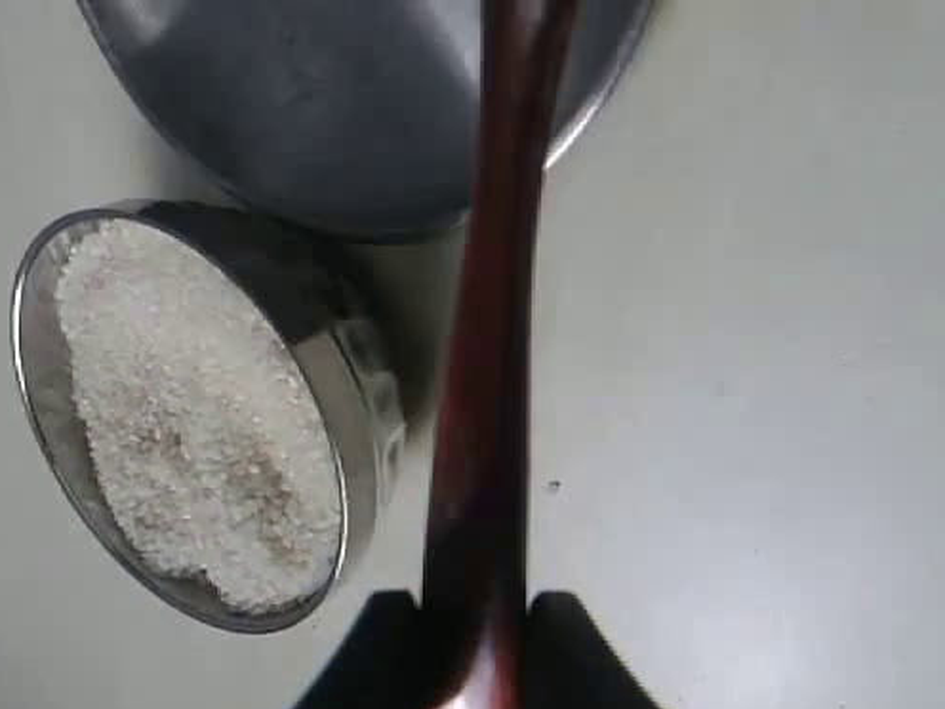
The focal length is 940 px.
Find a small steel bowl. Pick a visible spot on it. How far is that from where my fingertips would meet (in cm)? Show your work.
Where the fingertips would meet: at (475, 664), depth ≈ 12.0 cm
Small steel bowl: at (294, 277), depth ≈ 25.5 cm
Ahead = object depth - fingertip depth = 25.5 - 12.0 = 13.5 cm
Right of the fingertips ≈ -4.7 cm
Down from the fingertips ≈ -6.9 cm
Total distance = √(ahead² + right² + down²) = √(13.5² + (-4.7)² + (-6.9)²) = 15.9 cm
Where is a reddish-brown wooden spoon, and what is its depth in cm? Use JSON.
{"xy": [475, 599], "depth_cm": 11.1}
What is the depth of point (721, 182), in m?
0.23
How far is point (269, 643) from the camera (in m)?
0.42
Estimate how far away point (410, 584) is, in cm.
35.0
